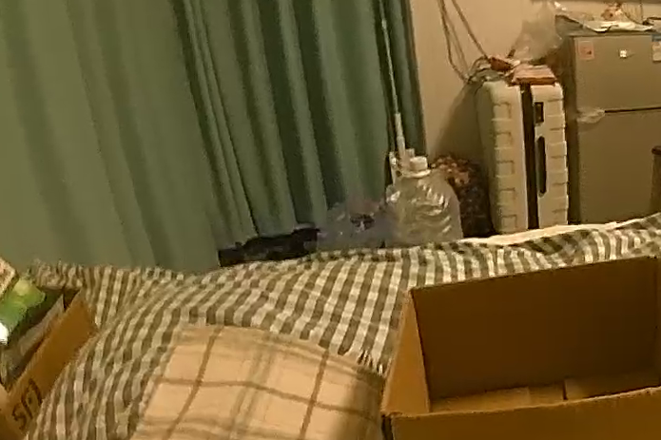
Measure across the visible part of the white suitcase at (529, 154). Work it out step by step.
Real span ≈ 30.0 cm
Edges: (485, 158), (566, 151)
Span in the image = √((566 − 485)² + (158 − 151)²) = 81 px
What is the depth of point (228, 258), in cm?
236.1
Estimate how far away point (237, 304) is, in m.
0.533
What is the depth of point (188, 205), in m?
2.031
